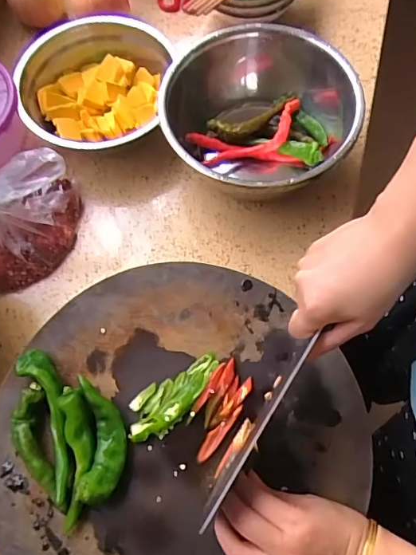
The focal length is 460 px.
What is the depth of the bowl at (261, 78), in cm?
57.2
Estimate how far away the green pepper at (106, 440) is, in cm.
43.0
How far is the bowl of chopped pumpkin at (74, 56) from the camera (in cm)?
60.8
